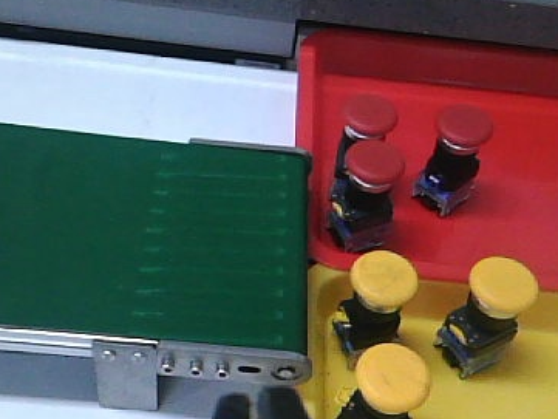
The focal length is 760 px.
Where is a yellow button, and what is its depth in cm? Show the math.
Position in the image: (390, 370)
Edge pixels: (356, 378), (430, 378)
Size in pixels = 430 − 356 = 74 px
Physical size ≈ 3.7 cm
Distance from the camera = focal length × physical size ÷ size in pixels = 760 × 3.7 ÷ 74 = 38.0 cm
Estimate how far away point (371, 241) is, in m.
0.521
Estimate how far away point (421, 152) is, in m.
0.598
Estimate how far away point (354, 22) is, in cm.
60.2
